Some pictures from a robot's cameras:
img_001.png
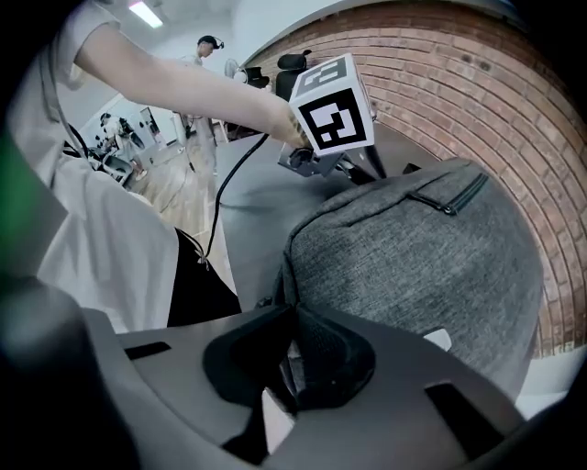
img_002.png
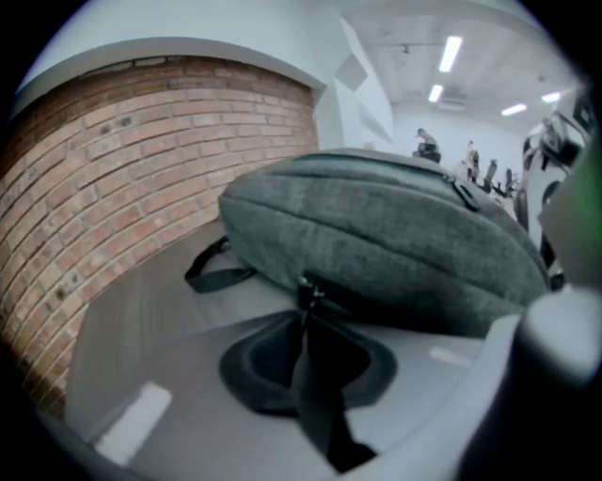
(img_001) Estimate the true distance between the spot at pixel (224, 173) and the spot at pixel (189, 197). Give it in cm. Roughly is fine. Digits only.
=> 155
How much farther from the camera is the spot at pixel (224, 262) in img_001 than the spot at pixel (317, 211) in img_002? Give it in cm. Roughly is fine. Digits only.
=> 85
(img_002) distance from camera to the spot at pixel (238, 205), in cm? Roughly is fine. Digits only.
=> 15
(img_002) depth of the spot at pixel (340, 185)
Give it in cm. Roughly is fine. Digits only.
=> 10
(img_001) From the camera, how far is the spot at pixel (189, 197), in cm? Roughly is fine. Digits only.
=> 138
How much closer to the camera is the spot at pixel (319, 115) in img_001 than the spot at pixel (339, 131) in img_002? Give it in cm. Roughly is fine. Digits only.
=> 70
